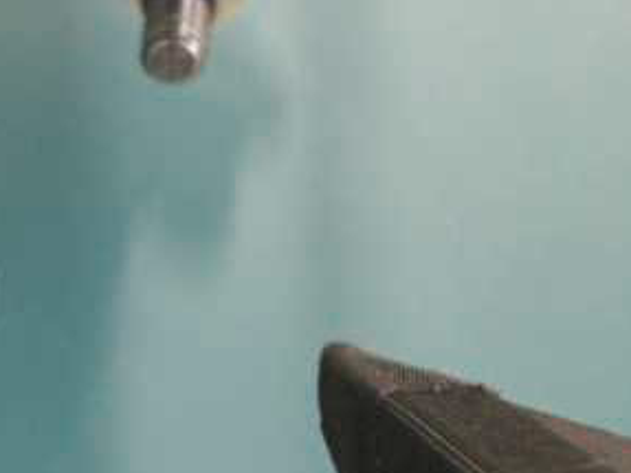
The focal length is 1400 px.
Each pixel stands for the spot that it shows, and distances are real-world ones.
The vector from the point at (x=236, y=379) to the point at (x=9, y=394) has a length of 4.7 cm.
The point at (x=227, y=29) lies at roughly 32.6 cm from the camera.
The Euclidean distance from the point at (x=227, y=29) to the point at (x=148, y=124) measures 3.2 cm.
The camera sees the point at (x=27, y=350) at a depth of 28.1 cm.
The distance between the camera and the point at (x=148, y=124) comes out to 31.1 cm.
